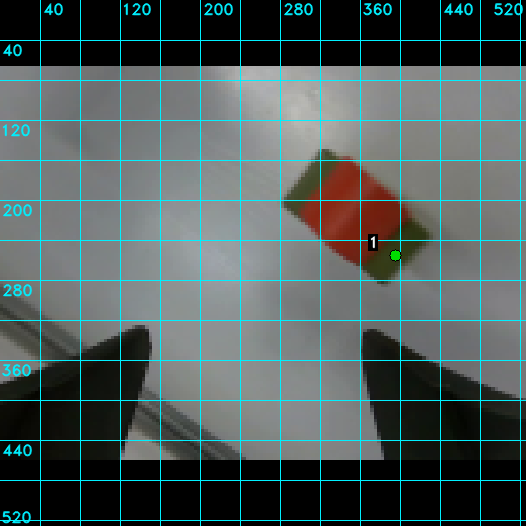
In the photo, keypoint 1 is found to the right of the gripper.
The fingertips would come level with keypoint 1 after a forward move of 3.1 centimeters.
